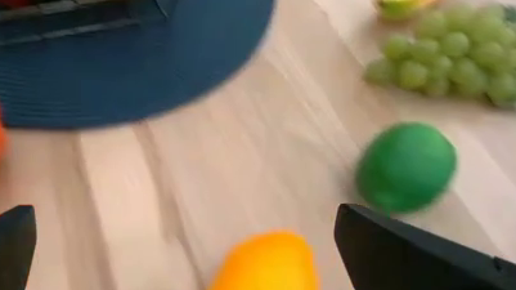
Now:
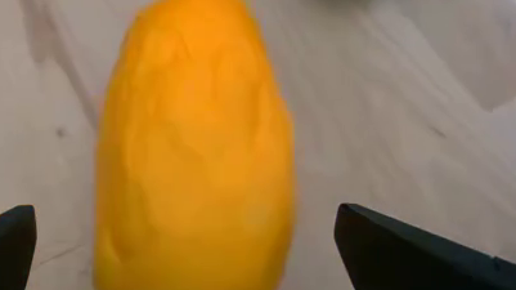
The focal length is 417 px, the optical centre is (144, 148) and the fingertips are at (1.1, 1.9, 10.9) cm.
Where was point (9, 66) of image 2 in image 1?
[145, 238]
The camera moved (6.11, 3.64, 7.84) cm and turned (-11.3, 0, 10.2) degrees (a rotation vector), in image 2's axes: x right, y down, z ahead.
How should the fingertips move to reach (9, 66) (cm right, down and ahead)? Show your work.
In image 1: (145, 238)
Lens distortion: small
Without the rotation = (145, 238) rotated by (11.3, 0, -10.2) degrees = (153, 153)
Disparity in x = 153 - 9 = 144 px
Pixels from centre = 153 - 144 = 9 px
Depth = (focal length * move right - pixels from centre * move ahead) / disparity = (417 * 6.11 - 9 * 7.84) / 144 = (2547.87 - 70.56) / 144 = 2477.31 / 144 = 17.2 cm
Right of the camera = (x - centre x) * depth / focal length = (9 - 144) * 17.2 / 417 = -5.6 cm
Down from the camera = (y - centre y) * depth / focal length = (66 - 148) * 17.2 / 417 = -3.4 cm
Offset = (right, down, depth) - fingertips = (-5.6, -3.4, 17.2) - (1.1, 1.9, 10.9) = (-6.7, -5.3, 6.3) cm
Would closing now pinch that exact spot? no
